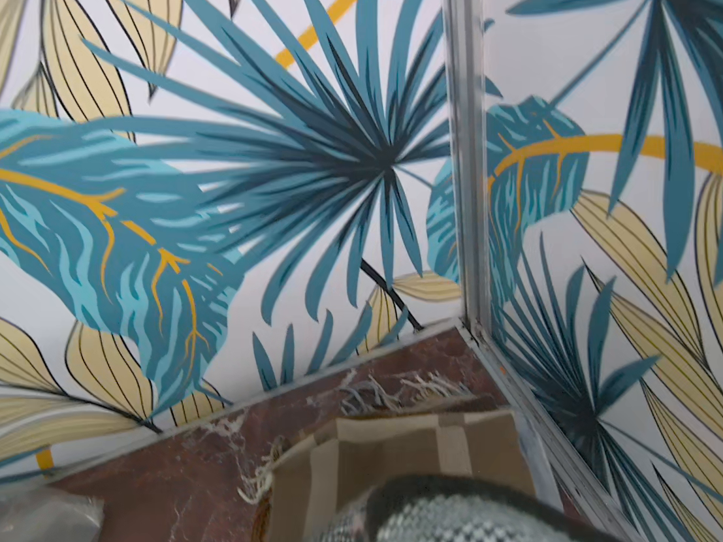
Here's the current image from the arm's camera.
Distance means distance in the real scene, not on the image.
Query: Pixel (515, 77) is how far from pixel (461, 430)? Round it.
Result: 0.36 m.
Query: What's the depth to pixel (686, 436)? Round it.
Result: 0.36 m.
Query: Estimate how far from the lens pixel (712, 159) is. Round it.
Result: 0.27 m.
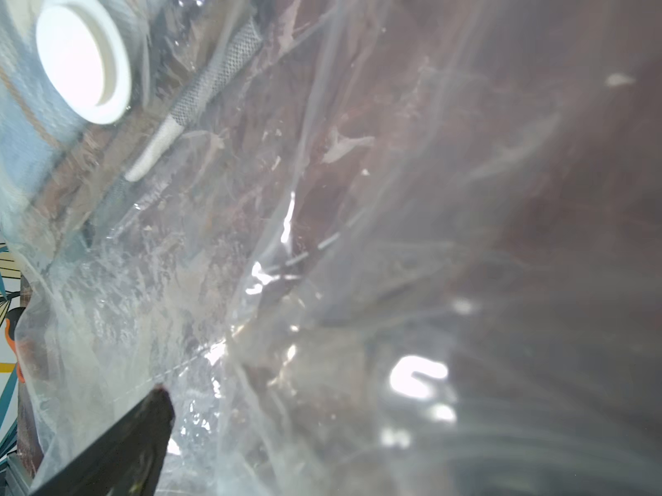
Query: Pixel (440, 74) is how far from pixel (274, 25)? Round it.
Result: 0.09 m.
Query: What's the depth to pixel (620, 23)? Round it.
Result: 0.08 m.
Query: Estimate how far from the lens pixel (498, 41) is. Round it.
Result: 0.10 m.
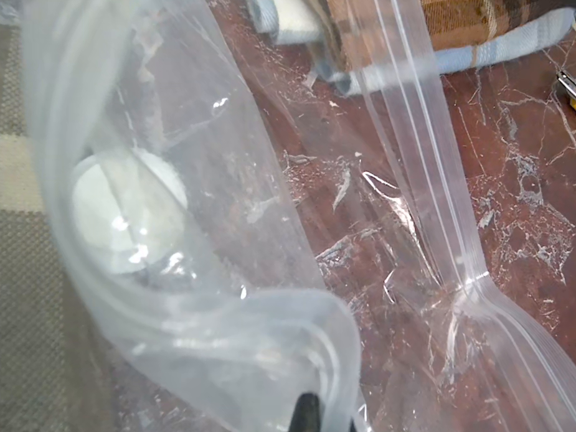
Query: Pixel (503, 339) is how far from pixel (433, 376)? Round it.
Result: 0.06 m.
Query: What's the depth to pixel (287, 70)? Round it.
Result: 0.30 m.
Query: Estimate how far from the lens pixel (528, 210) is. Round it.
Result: 0.33 m.
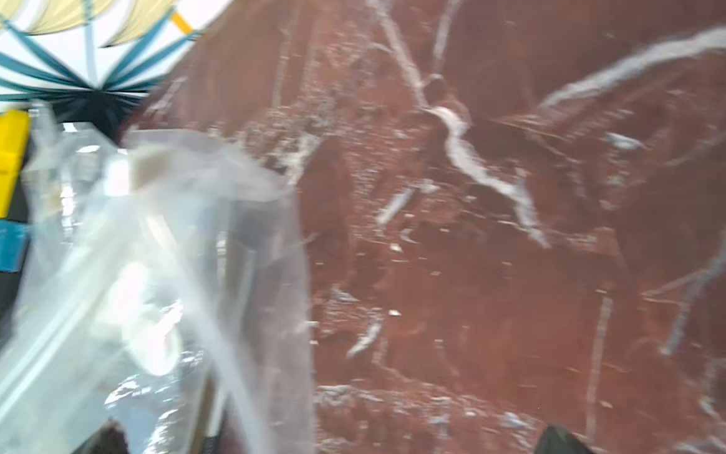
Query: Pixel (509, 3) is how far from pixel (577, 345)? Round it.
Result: 0.19 m.
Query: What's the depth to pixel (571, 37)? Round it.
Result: 0.24 m.
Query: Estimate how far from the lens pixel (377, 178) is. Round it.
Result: 0.31 m.
